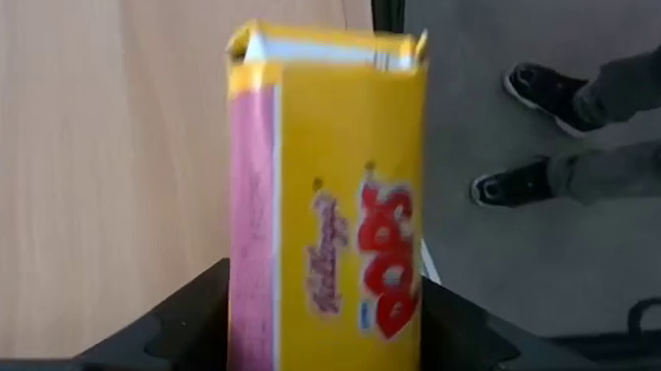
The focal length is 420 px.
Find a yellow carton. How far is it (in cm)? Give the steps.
Position in the image: (326, 86)
Opposite edges: (233, 226), (420, 230)
Apparent span = √((420 − 233)² + (230 − 226)²) = 187 px
Actual span ≈ 3.4 cm
Depth = focal length × actual span / apparent span = 420 × 3.4 / 187 = 7.6 cm
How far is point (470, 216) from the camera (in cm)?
117.8
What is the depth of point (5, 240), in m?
0.199
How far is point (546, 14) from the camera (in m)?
1.175
